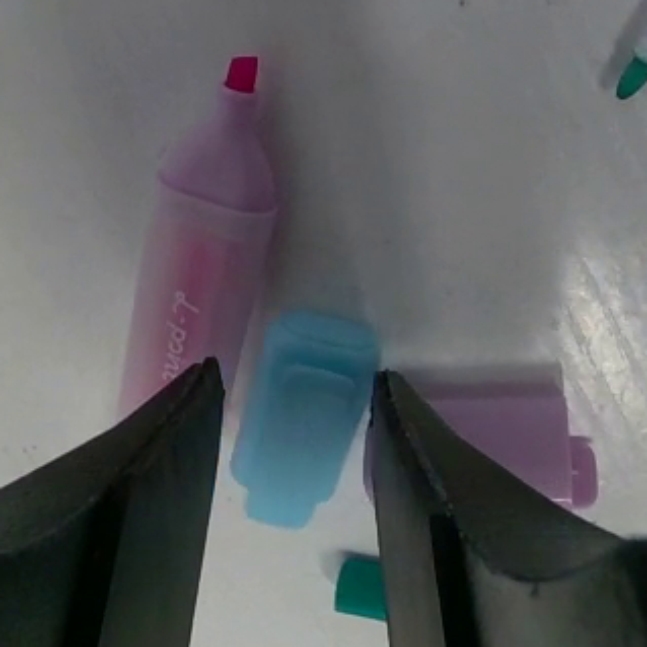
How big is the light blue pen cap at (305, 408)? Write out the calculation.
True span ≈ 4.6 cm
Edges: (273, 523), (331, 316)
Span in the image = √((331 − 273)² + (523 − 316)²) = 215 px
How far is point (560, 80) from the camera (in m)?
0.134
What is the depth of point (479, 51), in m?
0.135
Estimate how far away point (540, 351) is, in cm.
15.6
